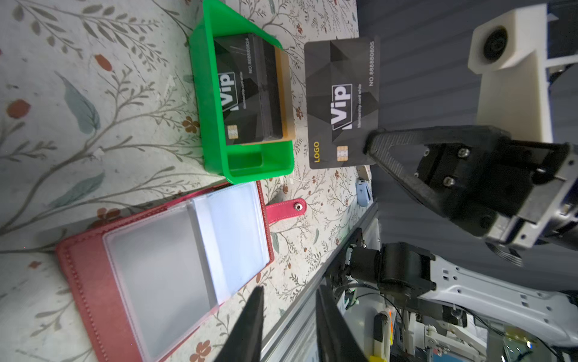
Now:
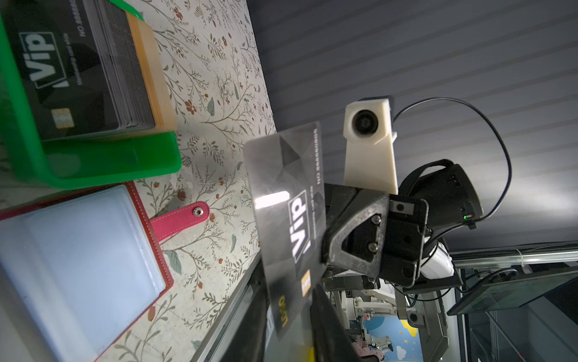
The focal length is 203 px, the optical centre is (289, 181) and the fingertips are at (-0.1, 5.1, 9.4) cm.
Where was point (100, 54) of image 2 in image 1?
[258, 85]
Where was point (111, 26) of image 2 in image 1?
[266, 61]
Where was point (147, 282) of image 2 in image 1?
[259, 253]
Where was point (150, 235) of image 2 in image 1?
[264, 218]
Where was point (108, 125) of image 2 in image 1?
[257, 138]
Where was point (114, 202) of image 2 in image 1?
[248, 191]
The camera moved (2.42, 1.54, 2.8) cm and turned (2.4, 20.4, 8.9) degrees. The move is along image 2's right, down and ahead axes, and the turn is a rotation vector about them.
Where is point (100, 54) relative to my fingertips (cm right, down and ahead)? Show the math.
Match in image 1: (258, 85)
Lens distortion: small
Without the rotation = (258, 85) rotated by (-2.4, -20.4, -8.9) degrees = (161, 95)
Disparity in x = 161 − 100 = 61 px
Pixels from centre = 161 − 289 = -128 px
Depth = (focal length × move right − pixels from centre × move ahead) ÷ disparity = (203 × 2.42 − (-128) × 2.8) ÷ 61 = (491.26 − (-358.4)) ÷ 61 = 849.66 ÷ 61 = 13.9 cm
Right of the camera ≈ -13.0 cm
Down from the camera ≈ -8.2 cm
From the fingertips = (right, down, depth) − fingertips = (-13.0, -8.2, 13.9) − (-0.1, 5.1, 9.4) = (-12.9, -13.3, 4.5) cm
Between the fingers? no
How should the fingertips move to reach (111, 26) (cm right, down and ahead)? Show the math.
Match in image 1: (266, 61)
Lens distortion: small
Without the rotation = (266, 61) rotated by (-2.4, -20.4, -8.9) degrees = (167, 69)
Disparity in x = 167 − 111 = 56 px
Pixels from centre = 167 − 289 = -122 px
Depth = (focal length × move right − pixels from centre × move ahead) ÷ disparity = (203 × 2.42 − (-122) × 2.8) ÷ 56 = (491.26 − (-341.6)) ÷ 56 = 832.86 ÷ 56 = 14.9 cm
Right of the camera ≈ -13.1 cm
Down from the camera ≈ -10.7 cm
From the fingertips = (right, down, depth) − fingertips = (-13.1, -10.7, 14.9) − (-0.1, 5.1, 9.4) = (-13.0, -15.8, 5.5) cm
Between the fingers? no
